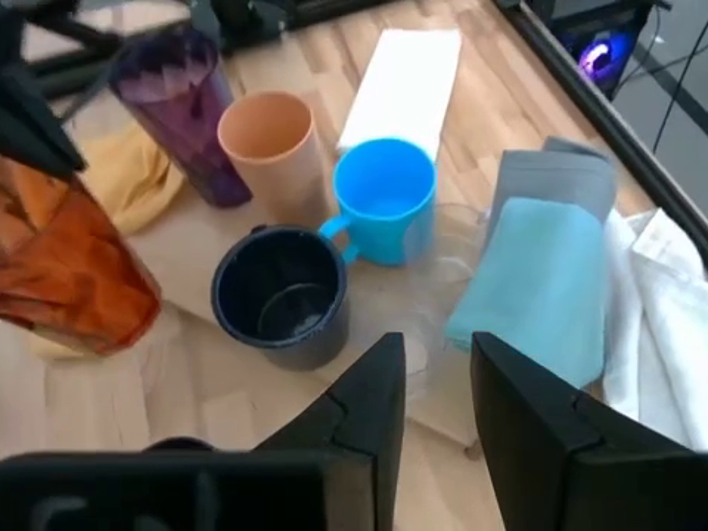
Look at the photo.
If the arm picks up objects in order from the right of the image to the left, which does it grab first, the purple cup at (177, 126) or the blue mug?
The blue mug.
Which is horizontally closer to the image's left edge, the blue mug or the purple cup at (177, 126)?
The purple cup.
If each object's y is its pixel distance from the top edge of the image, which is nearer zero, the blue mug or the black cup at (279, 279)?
The blue mug.
